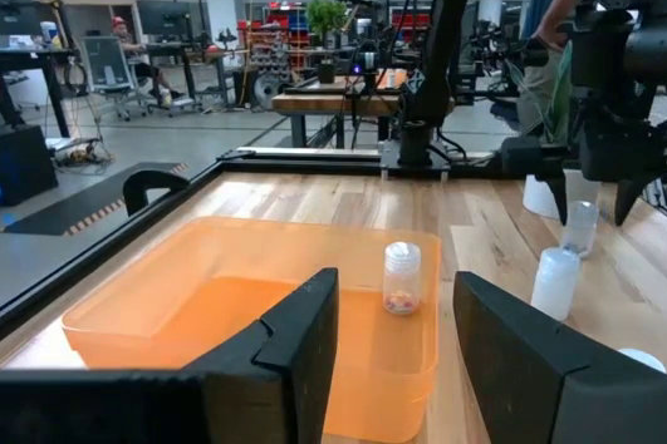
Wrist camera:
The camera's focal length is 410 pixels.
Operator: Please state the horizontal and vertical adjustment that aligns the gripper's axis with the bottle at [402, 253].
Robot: 0.023 metres right, then 0.096 metres down
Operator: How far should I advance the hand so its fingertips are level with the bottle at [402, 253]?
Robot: 0.237 metres
